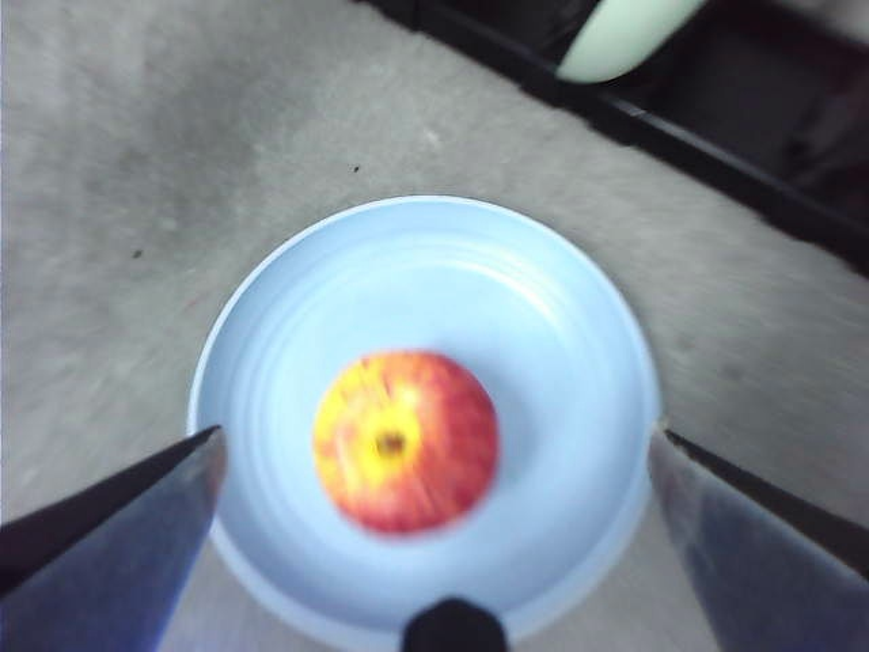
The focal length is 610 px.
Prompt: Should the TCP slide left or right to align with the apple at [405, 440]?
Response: left

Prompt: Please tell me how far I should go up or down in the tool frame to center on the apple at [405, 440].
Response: 4.3 cm down

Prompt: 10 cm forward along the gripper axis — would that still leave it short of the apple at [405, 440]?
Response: no

